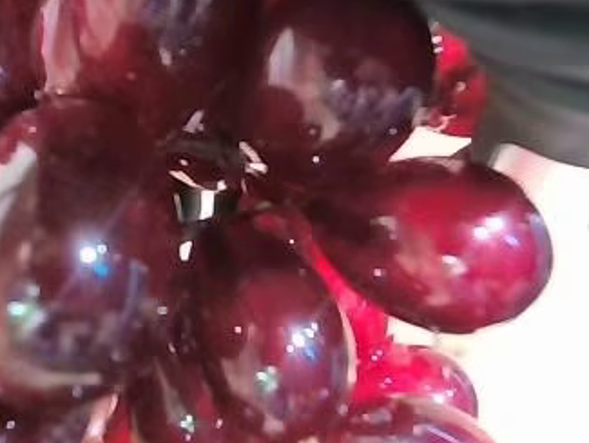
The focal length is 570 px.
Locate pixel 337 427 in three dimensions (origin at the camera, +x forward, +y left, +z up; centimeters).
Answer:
(8.7, -0.6, -3.0)

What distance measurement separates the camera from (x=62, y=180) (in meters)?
0.053

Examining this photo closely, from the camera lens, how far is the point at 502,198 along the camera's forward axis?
0.230ft

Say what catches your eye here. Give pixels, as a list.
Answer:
- red grapes [160, 262]

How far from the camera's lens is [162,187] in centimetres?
6.2

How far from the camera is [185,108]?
64mm

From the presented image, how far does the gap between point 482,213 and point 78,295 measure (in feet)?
0.150

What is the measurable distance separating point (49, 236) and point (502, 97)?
2.07 inches

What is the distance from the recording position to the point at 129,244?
2.17 inches

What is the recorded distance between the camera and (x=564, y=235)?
79 mm

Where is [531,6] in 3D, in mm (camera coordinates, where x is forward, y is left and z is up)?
(52, -20, 19)

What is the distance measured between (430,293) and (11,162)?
49 mm

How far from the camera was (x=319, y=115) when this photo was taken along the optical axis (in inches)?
2.43

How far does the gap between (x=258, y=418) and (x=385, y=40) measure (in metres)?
0.045

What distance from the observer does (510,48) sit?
5.6 cm
